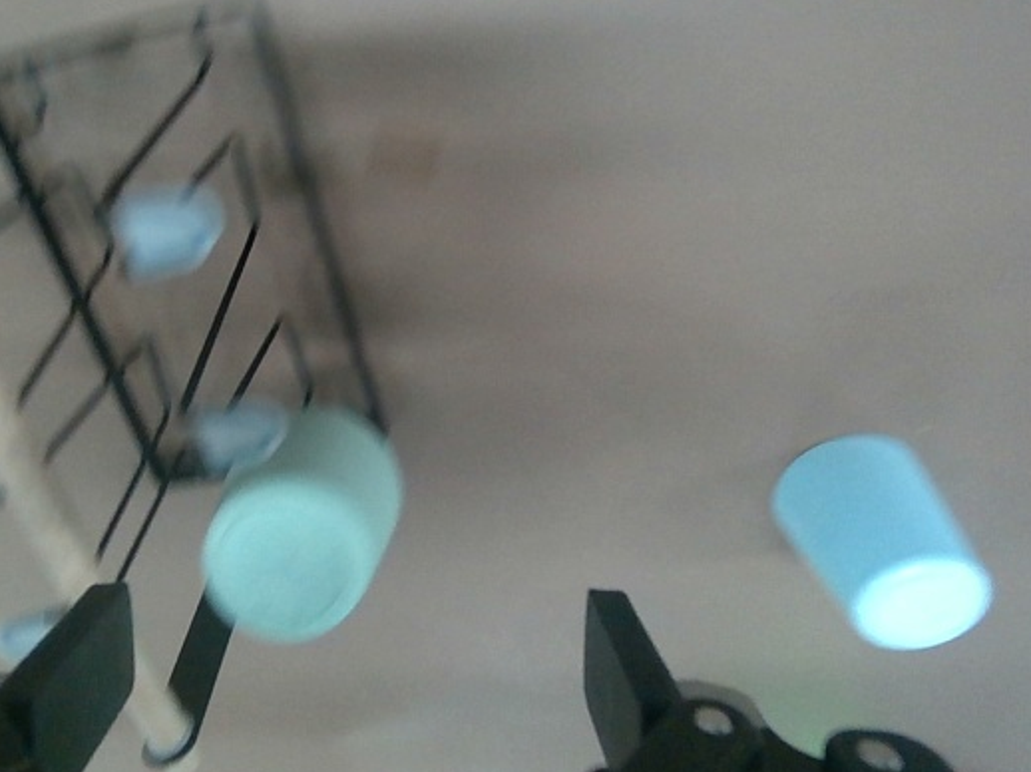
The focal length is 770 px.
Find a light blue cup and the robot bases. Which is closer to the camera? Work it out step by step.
Light blue cup: at (878, 542), depth ≈ 35.0 cm
Robot bases: at (64, 691), depth ≈ 12.1 cm
Comparison: 12.1 < 35.0
Answer: robot bases
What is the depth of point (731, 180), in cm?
33.8
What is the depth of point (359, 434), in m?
0.315
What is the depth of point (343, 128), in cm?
33.5
